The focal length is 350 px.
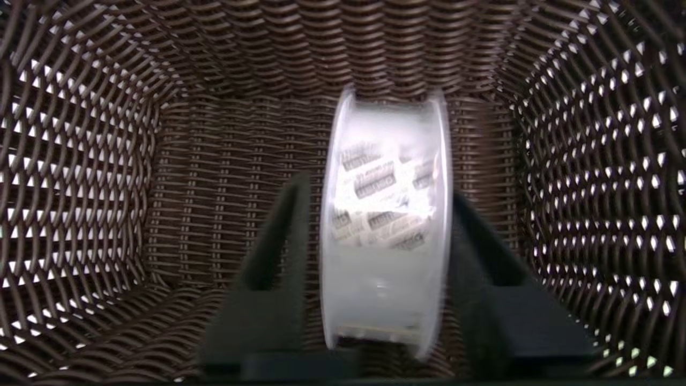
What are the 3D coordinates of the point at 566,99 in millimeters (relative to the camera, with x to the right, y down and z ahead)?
(115, -49, 176)

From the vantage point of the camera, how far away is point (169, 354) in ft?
0.48

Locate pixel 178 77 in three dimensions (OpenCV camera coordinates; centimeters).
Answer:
(-10.7, -7.6, 22.3)

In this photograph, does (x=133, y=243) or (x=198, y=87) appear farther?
(x=198, y=87)

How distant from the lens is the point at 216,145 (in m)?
0.23

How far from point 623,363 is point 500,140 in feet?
0.42

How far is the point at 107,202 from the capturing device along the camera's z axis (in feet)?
0.64

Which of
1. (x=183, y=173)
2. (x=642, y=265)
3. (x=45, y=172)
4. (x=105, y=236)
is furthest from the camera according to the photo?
(x=183, y=173)

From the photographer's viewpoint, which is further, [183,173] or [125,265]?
[183,173]

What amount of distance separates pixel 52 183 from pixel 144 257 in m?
0.07

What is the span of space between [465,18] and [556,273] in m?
0.14

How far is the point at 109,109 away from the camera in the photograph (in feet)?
0.66

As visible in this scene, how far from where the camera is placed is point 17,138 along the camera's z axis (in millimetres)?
158

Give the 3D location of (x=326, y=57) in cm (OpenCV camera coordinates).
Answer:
(-0.9, -8.0, 20.0)

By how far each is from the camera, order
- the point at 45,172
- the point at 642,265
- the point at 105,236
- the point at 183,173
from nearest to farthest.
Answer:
the point at 642,265 → the point at 45,172 → the point at 105,236 → the point at 183,173

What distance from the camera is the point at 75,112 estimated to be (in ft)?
0.60

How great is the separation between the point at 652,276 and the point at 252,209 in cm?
19.4

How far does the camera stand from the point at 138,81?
211 millimetres

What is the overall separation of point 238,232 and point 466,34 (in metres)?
0.17

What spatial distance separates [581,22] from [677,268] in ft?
0.36

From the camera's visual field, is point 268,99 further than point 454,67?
Yes

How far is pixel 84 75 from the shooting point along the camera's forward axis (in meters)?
0.18

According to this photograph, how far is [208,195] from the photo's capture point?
0.717 ft
